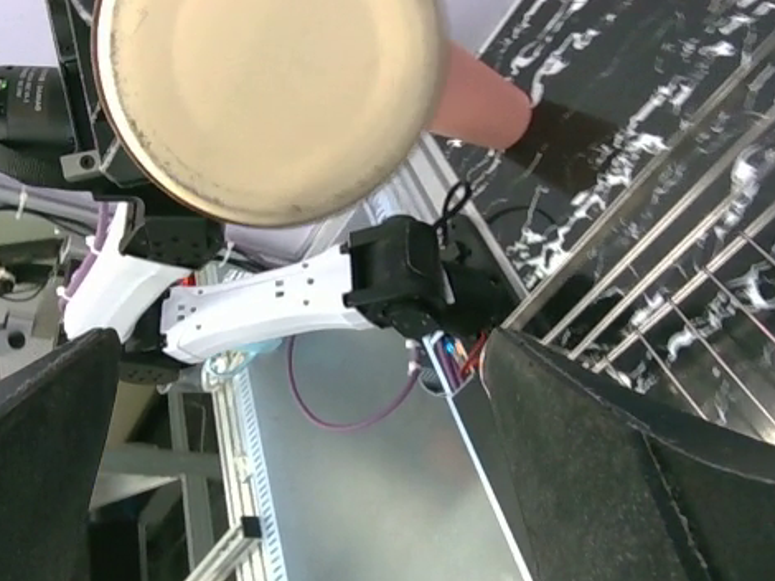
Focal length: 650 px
The along-axis distance from the fingertips to the rack near (747, 235) works out to twenty centimetres.
From the hand's current position, the rack near (747, 235) is to the right.
